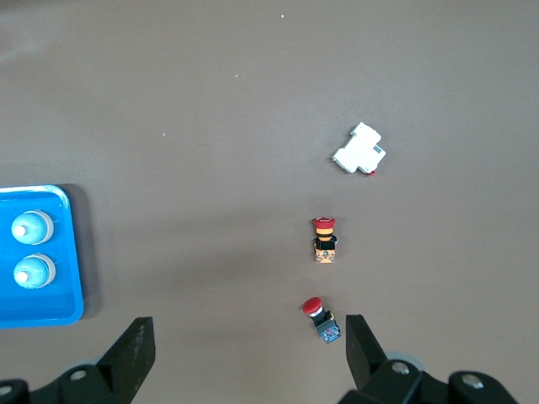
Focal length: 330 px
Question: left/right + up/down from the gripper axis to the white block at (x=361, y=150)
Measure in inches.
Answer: right: 6.4 inches, up: 4.1 inches

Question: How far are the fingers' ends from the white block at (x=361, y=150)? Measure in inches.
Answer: 17.1 inches

